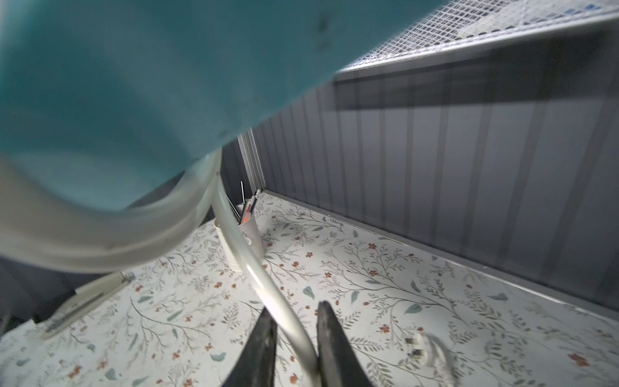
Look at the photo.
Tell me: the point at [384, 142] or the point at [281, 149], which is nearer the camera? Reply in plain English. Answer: The point at [384, 142] is nearer the lens.
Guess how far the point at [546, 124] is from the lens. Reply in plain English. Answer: About 11.7 in.
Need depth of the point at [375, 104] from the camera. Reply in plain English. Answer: It's 17.9 in away.
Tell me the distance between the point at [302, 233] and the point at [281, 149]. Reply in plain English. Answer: It comes to 11.9 in.
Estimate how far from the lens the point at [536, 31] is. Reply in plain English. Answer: About 7.5 in from the camera.
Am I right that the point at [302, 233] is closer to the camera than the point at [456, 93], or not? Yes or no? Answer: no
